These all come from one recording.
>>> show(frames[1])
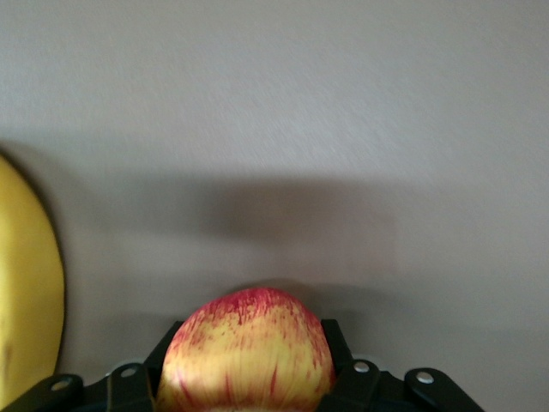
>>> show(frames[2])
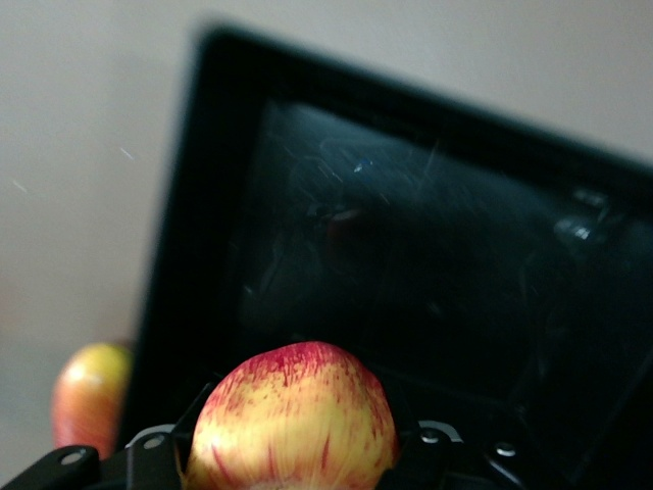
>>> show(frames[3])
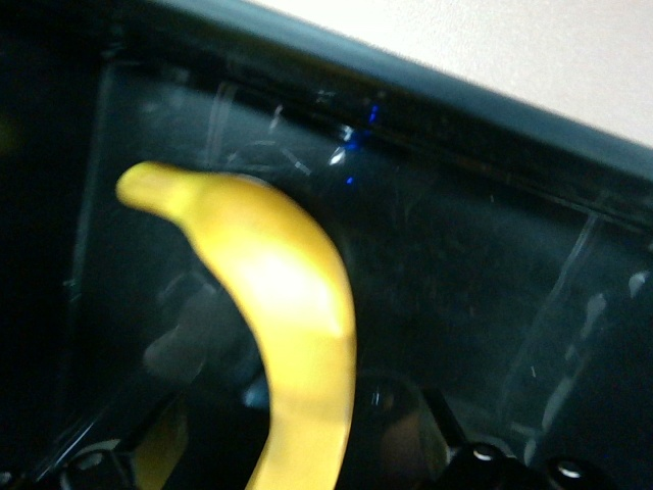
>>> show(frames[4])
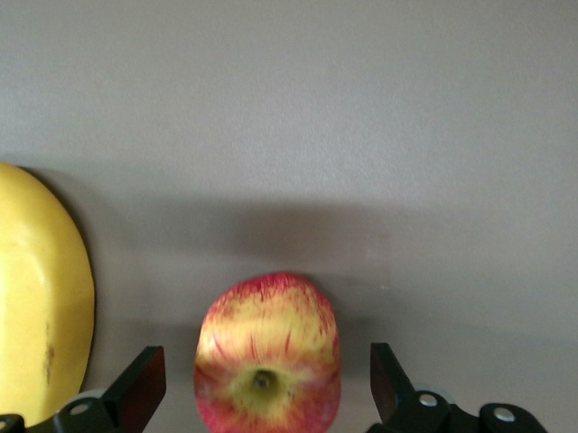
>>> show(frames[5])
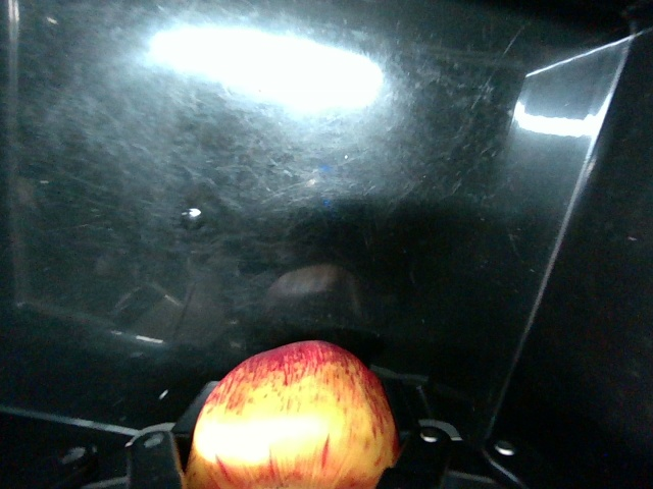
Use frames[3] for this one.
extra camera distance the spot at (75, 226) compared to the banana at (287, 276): 41 millimeters
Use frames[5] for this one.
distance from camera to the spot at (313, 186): 158 millimeters
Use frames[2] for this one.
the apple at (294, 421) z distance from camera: 103 millimeters
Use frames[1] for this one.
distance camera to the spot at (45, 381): 103 millimeters
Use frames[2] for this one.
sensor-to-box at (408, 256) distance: 269 millimeters
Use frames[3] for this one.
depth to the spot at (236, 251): 130 millimeters
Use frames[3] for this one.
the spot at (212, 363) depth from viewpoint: 191 millimeters
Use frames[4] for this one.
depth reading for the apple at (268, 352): 136 millimeters
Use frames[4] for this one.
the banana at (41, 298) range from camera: 167 millimeters
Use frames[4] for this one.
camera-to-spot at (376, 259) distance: 189 millimeters
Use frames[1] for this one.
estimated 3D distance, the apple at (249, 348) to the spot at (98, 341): 114 millimeters
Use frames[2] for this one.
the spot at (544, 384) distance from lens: 283 millimeters
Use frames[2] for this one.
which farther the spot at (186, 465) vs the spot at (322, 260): the spot at (322, 260)
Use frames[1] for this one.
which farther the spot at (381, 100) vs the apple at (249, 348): the spot at (381, 100)
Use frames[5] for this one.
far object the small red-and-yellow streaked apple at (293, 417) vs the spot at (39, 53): the spot at (39, 53)
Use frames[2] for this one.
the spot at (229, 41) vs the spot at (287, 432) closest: the spot at (287, 432)
